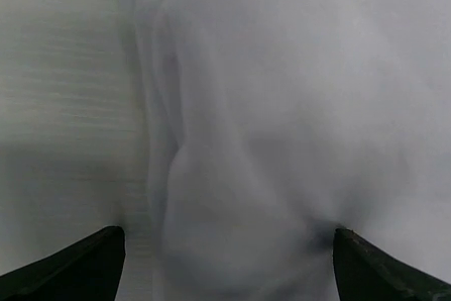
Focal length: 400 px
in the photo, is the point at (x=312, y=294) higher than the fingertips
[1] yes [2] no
2
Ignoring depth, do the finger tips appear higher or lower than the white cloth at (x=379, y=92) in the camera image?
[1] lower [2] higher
1
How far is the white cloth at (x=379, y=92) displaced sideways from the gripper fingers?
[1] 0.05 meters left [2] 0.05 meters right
2
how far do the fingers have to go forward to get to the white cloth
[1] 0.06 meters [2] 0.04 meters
2
